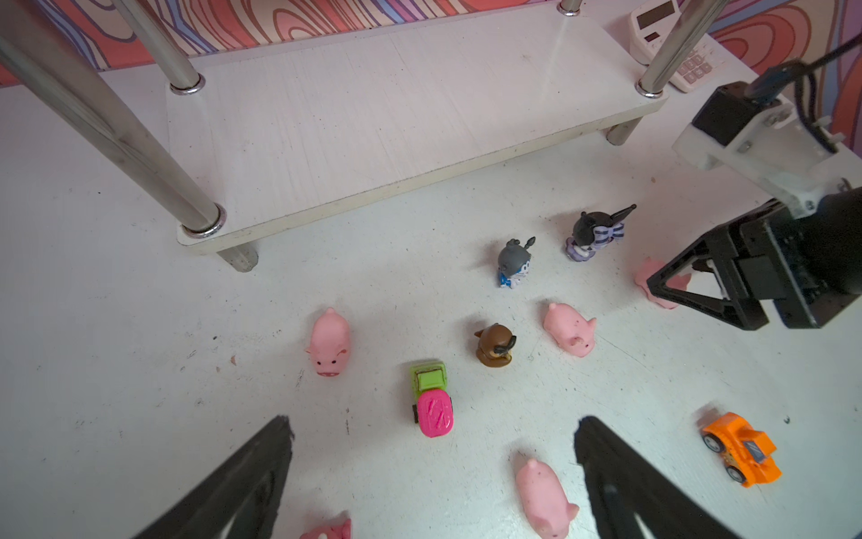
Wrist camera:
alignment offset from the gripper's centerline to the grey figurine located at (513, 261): Right: 0.071 metres / down: 0.029 metres.
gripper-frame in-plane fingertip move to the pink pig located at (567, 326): Right: 0.115 metres / down: 0.074 metres.
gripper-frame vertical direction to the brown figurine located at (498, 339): Down.
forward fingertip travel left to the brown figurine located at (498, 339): 0.119 metres.
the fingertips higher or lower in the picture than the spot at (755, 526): Higher.
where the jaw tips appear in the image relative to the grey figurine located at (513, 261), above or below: Below.
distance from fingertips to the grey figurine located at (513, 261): 0.191 metres.
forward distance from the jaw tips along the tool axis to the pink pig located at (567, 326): 0.146 metres.
